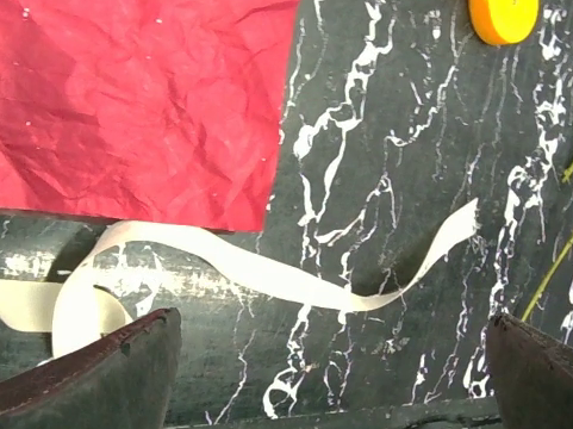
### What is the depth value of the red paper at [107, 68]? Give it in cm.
The red paper sits about 24.3 cm away.

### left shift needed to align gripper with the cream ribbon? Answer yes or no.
Yes.

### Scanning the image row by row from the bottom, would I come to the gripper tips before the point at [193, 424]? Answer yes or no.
No.

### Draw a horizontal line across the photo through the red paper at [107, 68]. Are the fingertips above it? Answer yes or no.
No.

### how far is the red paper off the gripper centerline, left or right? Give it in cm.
Approximately 10.7 cm to the left.

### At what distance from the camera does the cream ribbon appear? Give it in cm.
Somewhere near 24.3 cm.

